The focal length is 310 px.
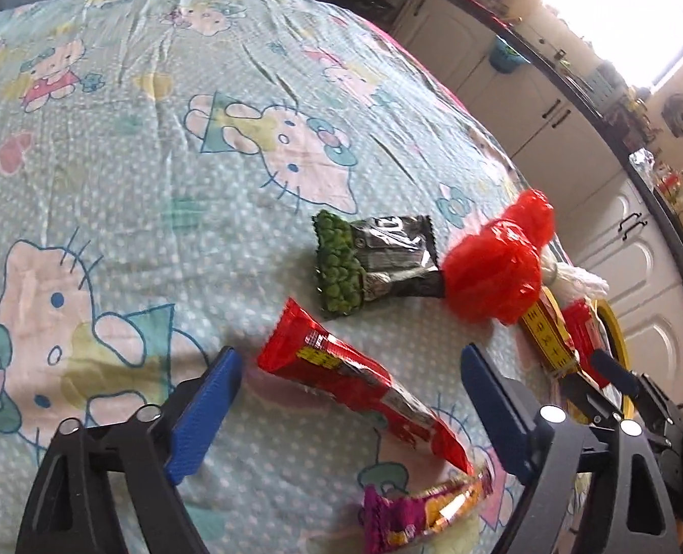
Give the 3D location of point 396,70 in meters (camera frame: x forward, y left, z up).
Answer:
(0.344, -0.072, 0.275)

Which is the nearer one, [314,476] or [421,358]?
[314,476]

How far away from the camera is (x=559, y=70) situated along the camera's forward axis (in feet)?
3.486

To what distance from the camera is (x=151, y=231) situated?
123mm

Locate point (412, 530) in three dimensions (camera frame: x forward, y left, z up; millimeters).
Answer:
(89, -27, -99)

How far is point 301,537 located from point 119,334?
0.107 metres

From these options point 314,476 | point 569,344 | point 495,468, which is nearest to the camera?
point 314,476

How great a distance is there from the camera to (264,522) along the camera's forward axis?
89 millimetres

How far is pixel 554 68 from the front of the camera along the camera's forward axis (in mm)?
1082

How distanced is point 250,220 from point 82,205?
0.293ft

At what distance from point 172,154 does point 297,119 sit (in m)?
0.096

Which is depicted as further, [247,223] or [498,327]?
[498,327]

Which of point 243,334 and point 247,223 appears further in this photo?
point 247,223

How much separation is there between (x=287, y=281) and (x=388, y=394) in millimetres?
68

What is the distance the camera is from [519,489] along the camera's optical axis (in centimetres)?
14.2

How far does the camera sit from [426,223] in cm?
17.9

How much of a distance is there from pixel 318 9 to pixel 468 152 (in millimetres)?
349

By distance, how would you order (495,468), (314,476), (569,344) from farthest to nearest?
(569,344) → (495,468) → (314,476)

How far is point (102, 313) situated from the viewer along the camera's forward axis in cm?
9.8

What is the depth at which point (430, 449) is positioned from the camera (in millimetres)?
117

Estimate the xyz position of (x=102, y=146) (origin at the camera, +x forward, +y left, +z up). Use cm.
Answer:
(12.6, 13.5, 7.2)

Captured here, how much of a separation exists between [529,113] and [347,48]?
122.0 cm

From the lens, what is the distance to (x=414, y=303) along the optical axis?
17.1cm
